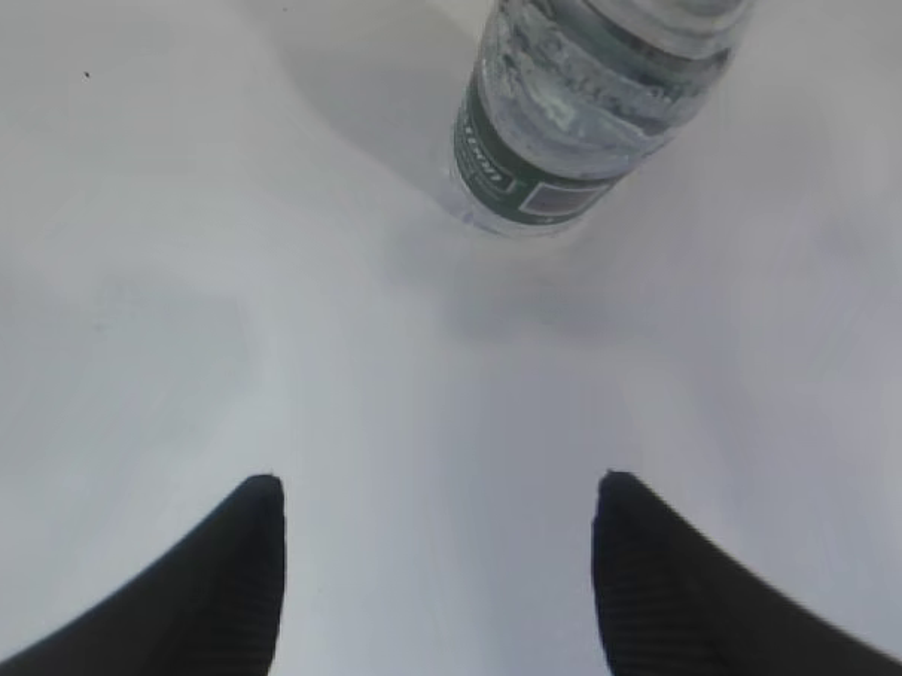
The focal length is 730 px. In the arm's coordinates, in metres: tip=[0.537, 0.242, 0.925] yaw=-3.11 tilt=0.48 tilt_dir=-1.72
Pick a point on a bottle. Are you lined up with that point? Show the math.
Bottle: at (582, 85)
Where the gripper would land: (396, 462)
Gap right in the image ≈ 0.035 m
Gap up in the image ≈ 0.091 m
Image right, in the arm's axes = (cos(yaw), sin(yaw)) = (cos(-3.11), sin(-3.11)) = (-1.000, -0.032)
Image up, in the arm's axes = (-sin(yaw), cos(yaw)) = (0.032, -1.000)
Move = gap right × image right + gap up × image up = 0.035 × (-1.000, -0.032) + 0.091 × (0.032, -1.000) = (-0.032, -0.092) m
New position = tip + move = (0.537, 0.242) + (-0.032, -0.092) = (0.505, 0.150) m
Length of the move = √((-0.032)² + (-0.092)²) = 0.097 m
Lined up (within 0.02 m)? 0.097 ≥ 0.02, so no
